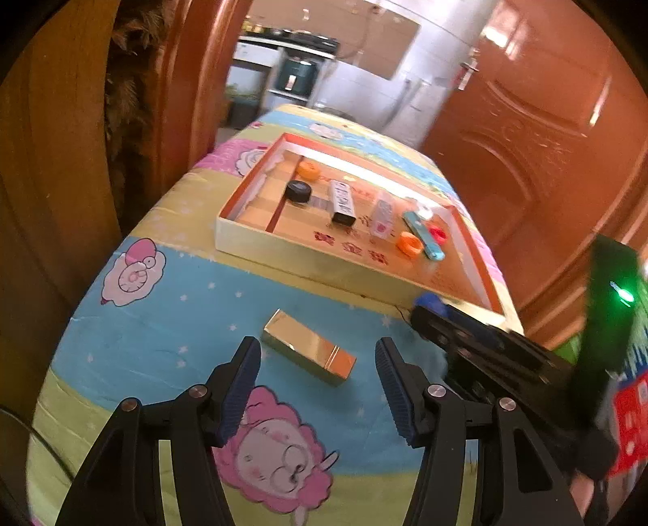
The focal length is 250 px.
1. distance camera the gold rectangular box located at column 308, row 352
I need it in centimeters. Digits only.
14.4
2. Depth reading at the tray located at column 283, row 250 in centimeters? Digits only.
18.2
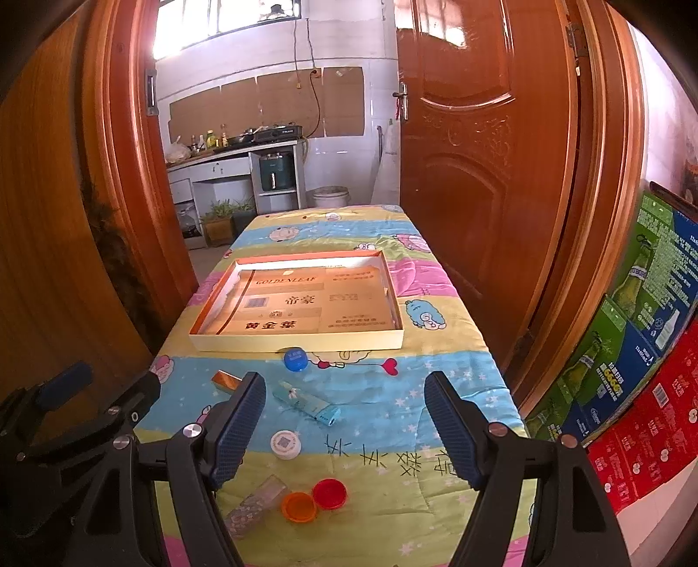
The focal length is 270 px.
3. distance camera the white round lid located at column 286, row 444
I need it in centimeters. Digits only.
23.7
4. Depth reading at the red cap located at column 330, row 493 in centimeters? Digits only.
19.6
